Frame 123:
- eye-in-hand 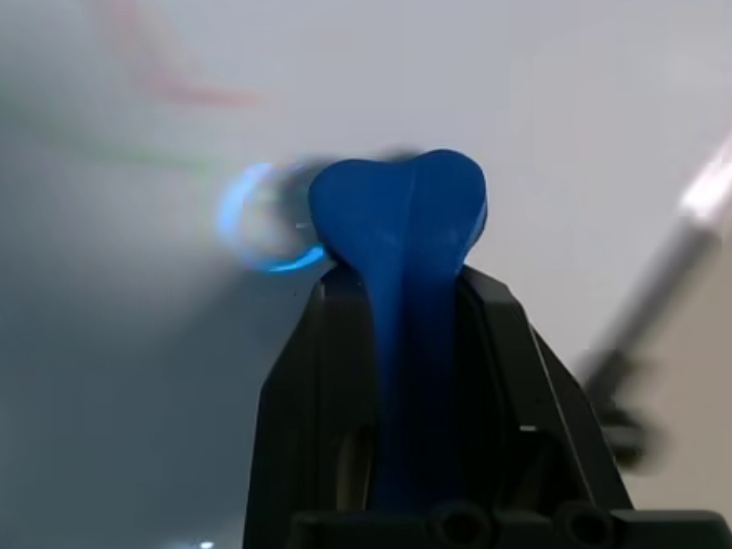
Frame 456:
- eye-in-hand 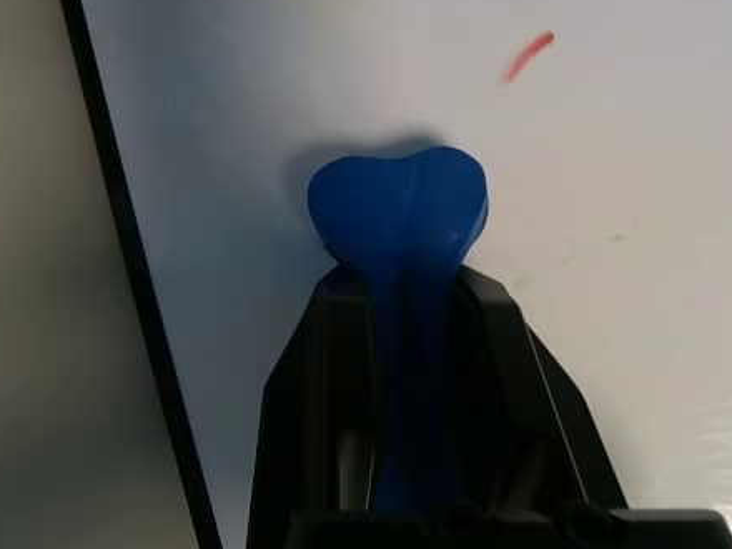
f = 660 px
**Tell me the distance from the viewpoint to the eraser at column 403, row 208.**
134 mm.

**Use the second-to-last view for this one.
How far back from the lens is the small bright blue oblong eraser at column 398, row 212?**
135 mm.

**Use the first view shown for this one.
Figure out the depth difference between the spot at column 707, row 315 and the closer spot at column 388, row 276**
54 mm.

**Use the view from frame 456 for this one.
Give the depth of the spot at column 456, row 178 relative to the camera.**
134 mm.

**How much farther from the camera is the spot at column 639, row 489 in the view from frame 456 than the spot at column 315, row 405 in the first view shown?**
62 mm.

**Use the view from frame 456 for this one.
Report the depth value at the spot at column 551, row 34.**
149 mm.

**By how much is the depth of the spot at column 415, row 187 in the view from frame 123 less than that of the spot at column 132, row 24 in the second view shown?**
26 mm.

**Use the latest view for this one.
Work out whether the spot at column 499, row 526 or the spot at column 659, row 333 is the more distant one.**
The spot at column 659, row 333.

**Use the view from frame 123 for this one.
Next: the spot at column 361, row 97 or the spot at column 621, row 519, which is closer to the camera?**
The spot at column 621, row 519.

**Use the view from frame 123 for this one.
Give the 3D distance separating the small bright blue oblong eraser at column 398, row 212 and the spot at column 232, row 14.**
75 mm.

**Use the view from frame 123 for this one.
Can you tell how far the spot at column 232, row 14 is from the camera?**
167 mm.

